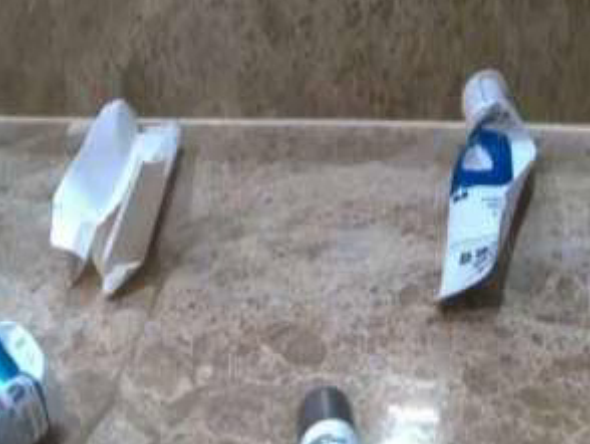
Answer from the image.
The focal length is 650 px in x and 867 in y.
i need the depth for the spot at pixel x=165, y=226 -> It's about 39.3 centimetres away.
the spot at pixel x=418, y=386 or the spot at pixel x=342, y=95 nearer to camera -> The spot at pixel x=418, y=386 is in front.
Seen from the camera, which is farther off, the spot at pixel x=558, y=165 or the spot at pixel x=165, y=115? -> The spot at pixel x=165, y=115, by depth.
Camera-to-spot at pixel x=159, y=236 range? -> 38.6 centimetres from the camera.
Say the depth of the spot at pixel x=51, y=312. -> 34.6 centimetres.
